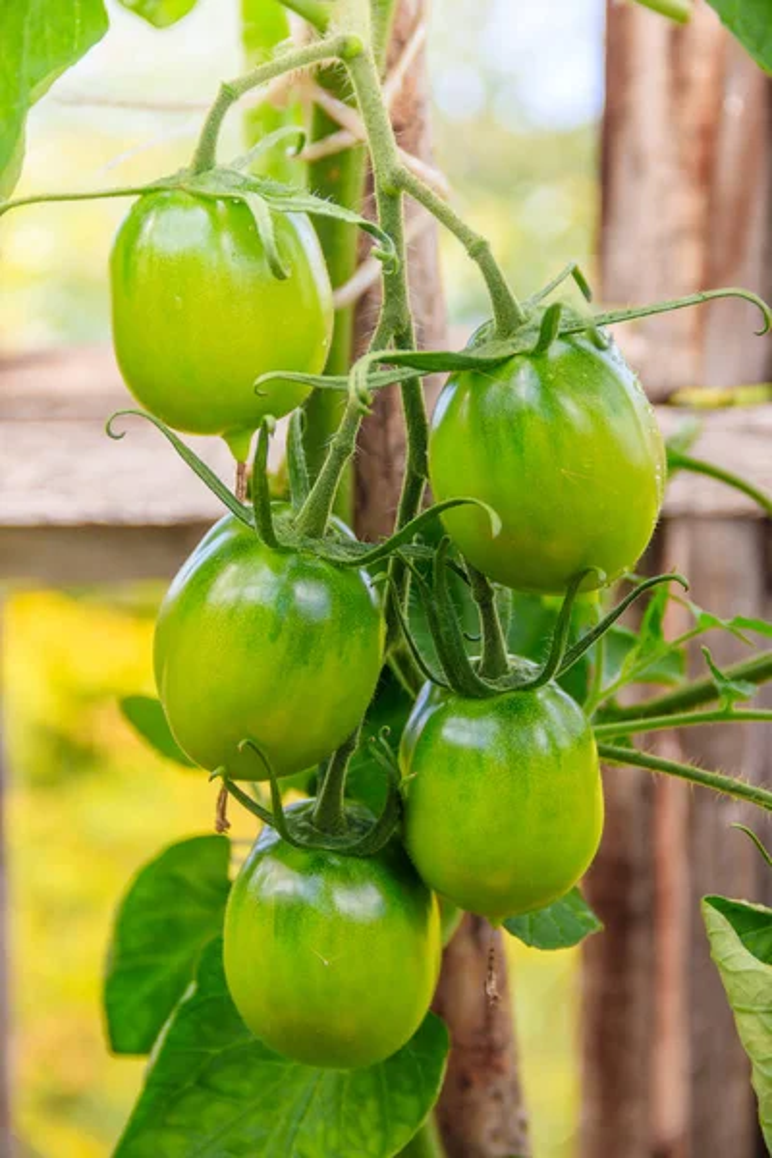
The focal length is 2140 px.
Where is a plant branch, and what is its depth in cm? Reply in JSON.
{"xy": [261, 80], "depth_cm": 47.9}
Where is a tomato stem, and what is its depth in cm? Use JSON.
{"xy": [473, 249], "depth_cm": 46.1}
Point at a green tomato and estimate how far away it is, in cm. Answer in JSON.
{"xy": [217, 313], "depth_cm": 46.4}
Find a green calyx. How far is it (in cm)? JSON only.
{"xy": [300, 506], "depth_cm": 49.4}
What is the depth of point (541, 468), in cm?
45.1
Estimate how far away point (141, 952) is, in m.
0.731
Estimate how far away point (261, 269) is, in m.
0.466
